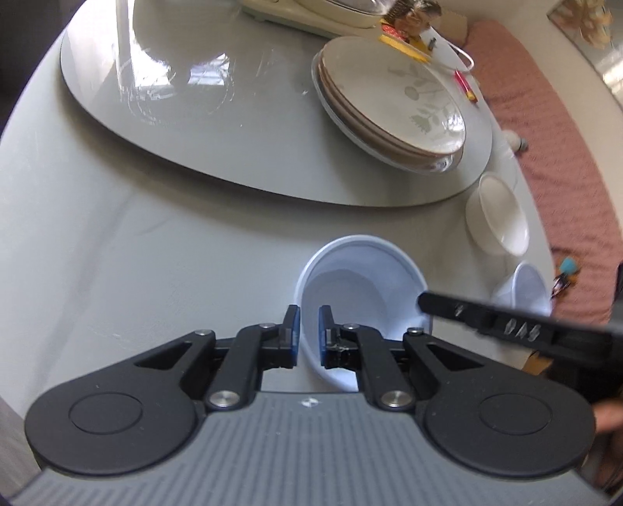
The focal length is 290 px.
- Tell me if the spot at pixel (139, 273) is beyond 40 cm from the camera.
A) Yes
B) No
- B
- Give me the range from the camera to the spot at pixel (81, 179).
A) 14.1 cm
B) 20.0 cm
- B
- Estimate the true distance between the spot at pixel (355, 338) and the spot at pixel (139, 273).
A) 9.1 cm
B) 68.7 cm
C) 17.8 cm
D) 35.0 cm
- C
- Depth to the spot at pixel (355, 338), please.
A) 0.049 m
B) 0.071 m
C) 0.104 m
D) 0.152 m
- C
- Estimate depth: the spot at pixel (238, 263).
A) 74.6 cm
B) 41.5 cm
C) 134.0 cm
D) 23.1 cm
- D
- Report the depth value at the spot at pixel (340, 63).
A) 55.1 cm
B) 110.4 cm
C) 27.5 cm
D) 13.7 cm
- C
